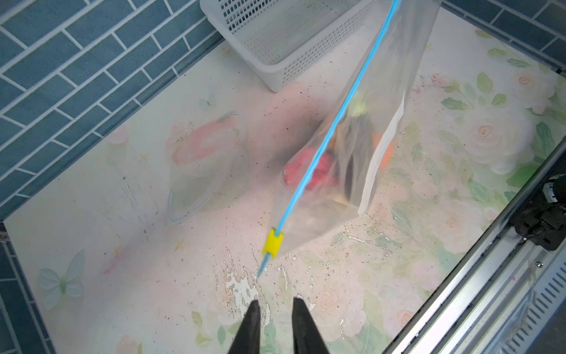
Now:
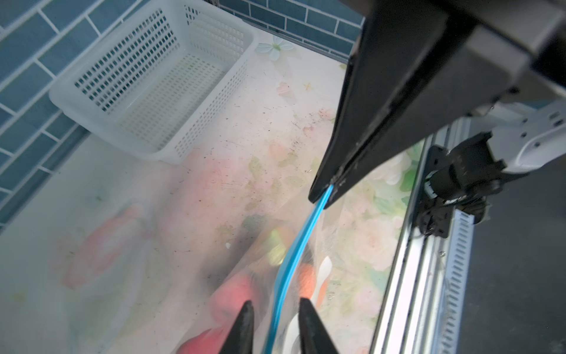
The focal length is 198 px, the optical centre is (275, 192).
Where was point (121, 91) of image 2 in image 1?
[247, 16]
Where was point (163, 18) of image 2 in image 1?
out of view
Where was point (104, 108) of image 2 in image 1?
[230, 27]
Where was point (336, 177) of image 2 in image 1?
moved
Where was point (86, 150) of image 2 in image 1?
[207, 62]
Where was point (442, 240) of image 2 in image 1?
[544, 251]
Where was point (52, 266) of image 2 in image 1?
[167, 143]
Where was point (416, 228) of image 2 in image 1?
[513, 228]
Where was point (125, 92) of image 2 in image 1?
[249, 17]
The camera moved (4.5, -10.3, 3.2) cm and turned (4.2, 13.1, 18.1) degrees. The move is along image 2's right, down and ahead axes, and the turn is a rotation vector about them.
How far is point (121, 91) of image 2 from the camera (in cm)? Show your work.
Same point in image 1: (247, 16)
Lens distortion: small, but non-square pixels can throw off triangulation
Estimated depth ≈ 44.9 cm
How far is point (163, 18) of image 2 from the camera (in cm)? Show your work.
Same point in image 1: out of view, so can't triangulate
Estimated depth ≈ 46.1 cm
